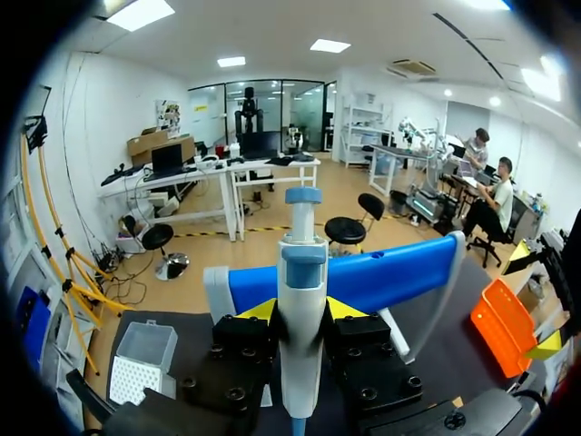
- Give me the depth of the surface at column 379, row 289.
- 0.173 m
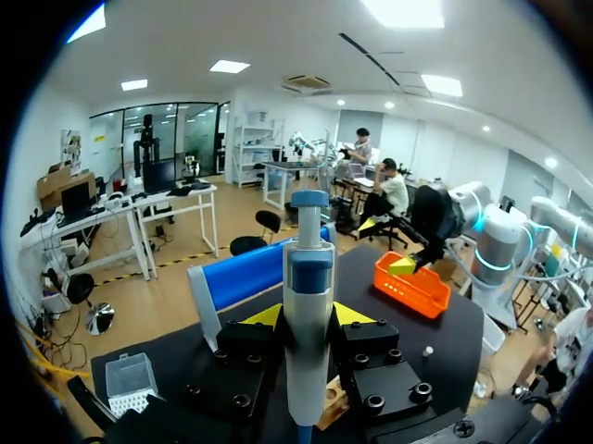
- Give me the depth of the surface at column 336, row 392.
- 0.250 m
